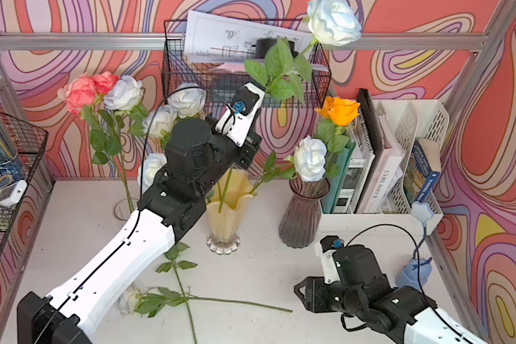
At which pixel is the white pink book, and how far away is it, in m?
(391, 162), 0.924 m
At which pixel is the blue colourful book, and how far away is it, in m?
(422, 175), 1.017 m
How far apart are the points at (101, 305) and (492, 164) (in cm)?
94.6
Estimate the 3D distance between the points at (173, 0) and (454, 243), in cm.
97.4
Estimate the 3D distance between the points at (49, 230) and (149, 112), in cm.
59.6
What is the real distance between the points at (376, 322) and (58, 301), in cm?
45.6
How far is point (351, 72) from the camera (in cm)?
100.9
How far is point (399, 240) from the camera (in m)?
0.69
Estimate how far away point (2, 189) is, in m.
0.77
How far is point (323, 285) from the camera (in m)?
0.74
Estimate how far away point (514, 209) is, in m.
0.85
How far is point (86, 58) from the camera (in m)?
0.96
